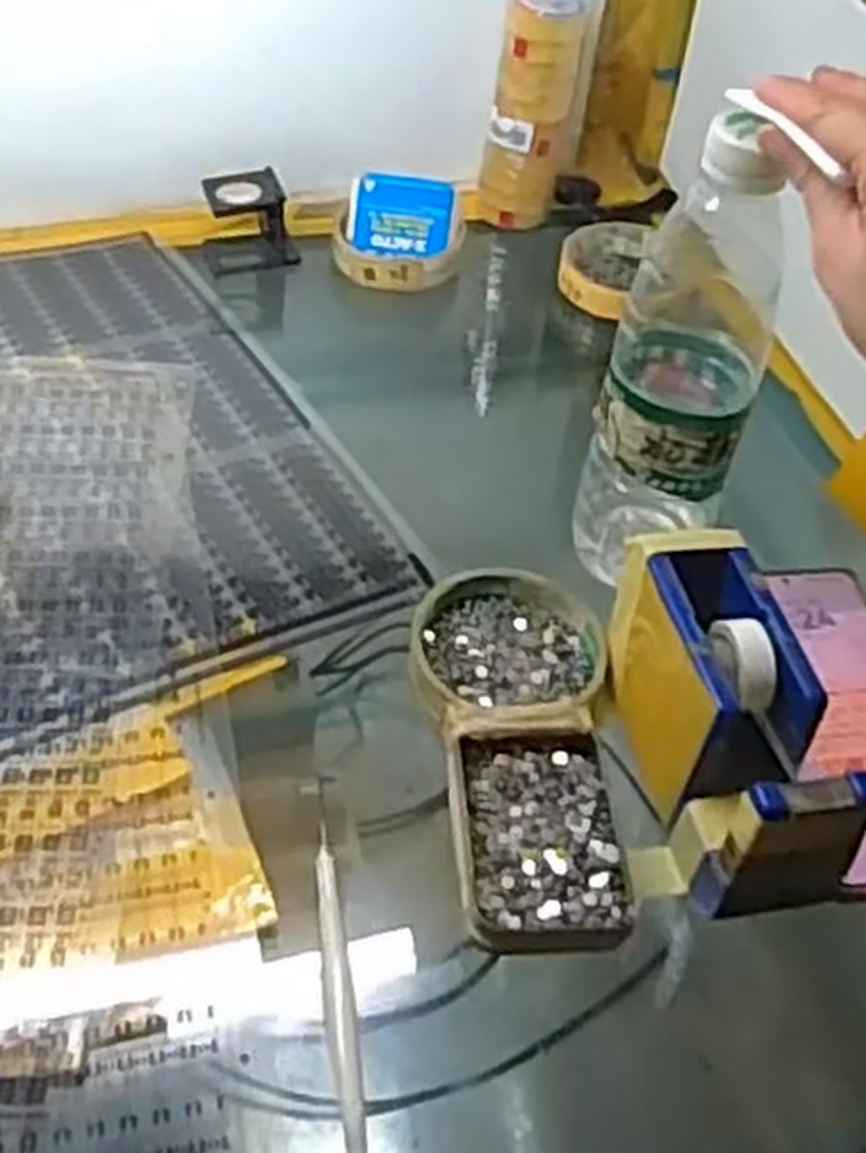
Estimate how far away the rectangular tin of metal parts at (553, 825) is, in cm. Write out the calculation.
Opposite edges: (545, 724), (544, 954)
Physical size ≈ 8.9 cm
Apparent size = √((545 - 544)² + (954 - 724)²) = 230 px
Focal length ≈ 1230 px
Distance from the camera = focal length · physical size / apparent size = 1230 · 8.9 / 230 = 47.6 cm
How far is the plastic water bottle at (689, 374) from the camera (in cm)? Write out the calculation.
Opposite edges: (758, 120), (605, 587)
Physical size ≈ 21.1 cm
Apparent size = √((758 - 605)² + (587 - 120)²) = 491 px
Distance from the camera = focal length · physical size / apparent size = 1230 · 21.1 / 491 = 52.9 cm
